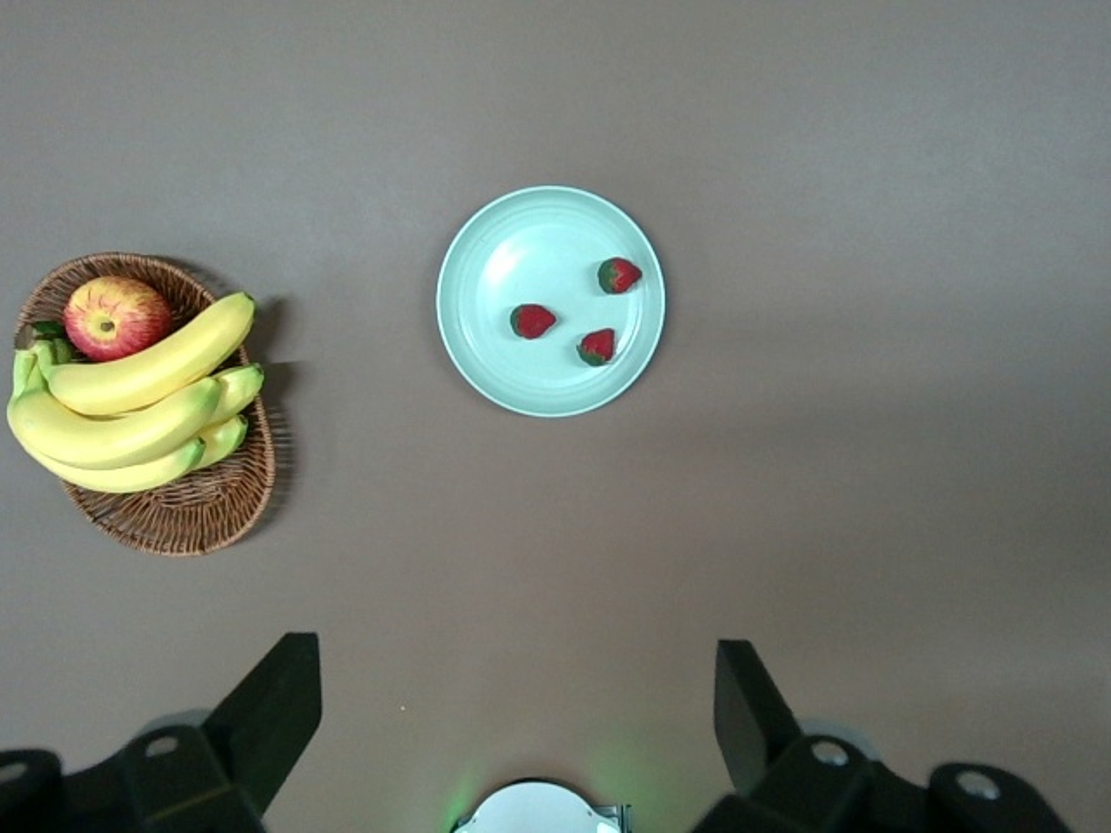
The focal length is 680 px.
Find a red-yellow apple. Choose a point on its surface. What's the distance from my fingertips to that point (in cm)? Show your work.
Where the fingertips would meet: pixel (518, 678), depth ≈ 16.4 cm
Red-yellow apple: pixel (115, 316), depth ≈ 54.0 cm
Ahead = object depth - fingertip depth = 54.0 - 16.4 = 37.6 cm
Right of the fingertips ≈ -35.0 cm
Down from the fingertips ≈ -14.9 cm
Total distance = √(ahead² + right² + down²) = √(37.6² + (-35.0)² + (-14.9)²) = 53.5 cm
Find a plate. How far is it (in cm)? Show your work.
Pixel: (523, 243)
Opposite edges: (551, 186), (551, 417)
Size in the image = 417 - 186 = 231 px
Actual size ≈ 19.9 cm
Distance = focal length · actual size / size in the image = 680 · 19.9 / 231 = 58.6 cm
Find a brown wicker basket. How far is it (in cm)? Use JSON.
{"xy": [176, 504], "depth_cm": 64.4}
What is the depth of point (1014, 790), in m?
0.094
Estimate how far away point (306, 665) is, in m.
0.143
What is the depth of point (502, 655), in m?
0.693
